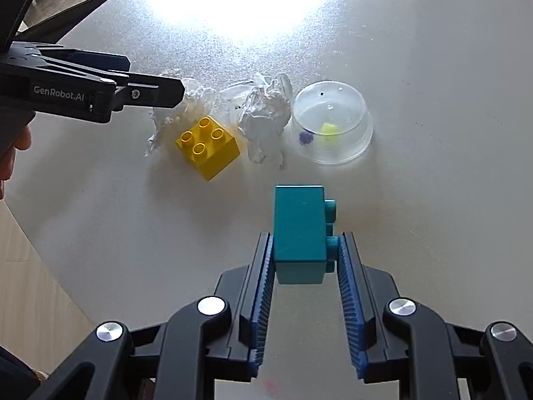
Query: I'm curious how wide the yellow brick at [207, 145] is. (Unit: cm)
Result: 3.2
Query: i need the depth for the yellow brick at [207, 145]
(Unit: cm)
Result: 21.8
